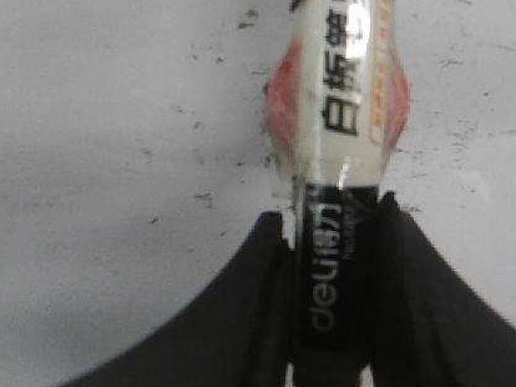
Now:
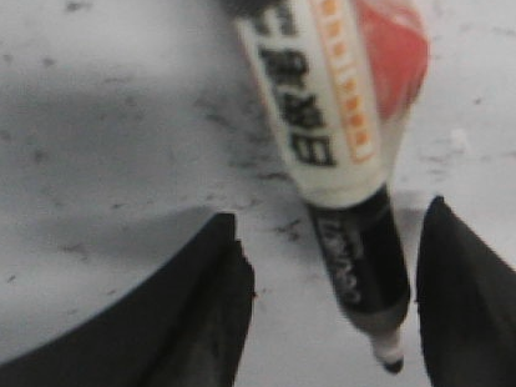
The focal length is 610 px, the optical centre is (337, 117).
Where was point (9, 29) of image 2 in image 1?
[201, 40]
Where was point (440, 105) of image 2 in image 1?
[462, 95]
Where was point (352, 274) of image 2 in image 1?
moved
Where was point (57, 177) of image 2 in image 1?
[209, 141]
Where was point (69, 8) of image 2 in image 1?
[239, 28]
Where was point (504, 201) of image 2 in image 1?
[504, 165]
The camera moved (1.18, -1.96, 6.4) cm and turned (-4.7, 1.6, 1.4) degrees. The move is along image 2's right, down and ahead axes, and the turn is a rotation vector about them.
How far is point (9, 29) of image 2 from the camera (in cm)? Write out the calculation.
In image 1: (201, 40)
Lens distortion: small
Corrected for the turn = (201, 40) rotated by (4.7, -1.6, -1.4) degrees = (178, -9)
Shift in x = 178 - 9 = 169 px
Pixels from centre = 178 - 337 = -159 px
Depth = (focal length × move right - pixels from centre × move ahead) / shift = (610 × 1.18 - (-159) × 6.4) / 169 = (719.8 - (-1017.6)) / 169 = 1737.4 / 169 = 10.3 cm
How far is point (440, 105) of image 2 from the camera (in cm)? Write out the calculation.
In image 1: (462, 95)
Lens distortion: small
Corrected for the turn = (462, 95) rotated by (4.7, -1.6, -1.4) degrees = (444, 42)
Shift in y = 42 - 105 = -63 px
Pixels from centre = 42 - 117 = -75 px
Depth = (focal length × move down - pixels from centre × move ahead) / shift = (610 × (-1.96) - (-75) × 6.4) / (-63) = (-1195.6 - (-480)) / (-63) = -715.6 / (-63) = 11.4 cm
